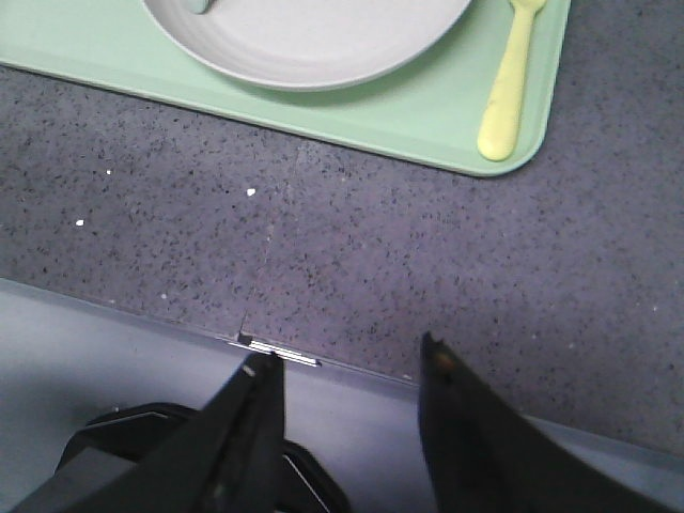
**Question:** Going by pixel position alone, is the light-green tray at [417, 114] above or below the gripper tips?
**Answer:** In the 2D image, the light-green tray at [417, 114] is above the gripper tips.

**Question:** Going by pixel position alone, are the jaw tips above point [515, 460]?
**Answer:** Yes.

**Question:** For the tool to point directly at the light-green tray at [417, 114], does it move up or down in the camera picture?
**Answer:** It has to go up to point at the light-green tray.

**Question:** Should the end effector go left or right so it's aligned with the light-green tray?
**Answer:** It's right for the light-green tray.

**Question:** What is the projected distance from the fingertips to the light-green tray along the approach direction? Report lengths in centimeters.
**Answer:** About 23.4 cm.

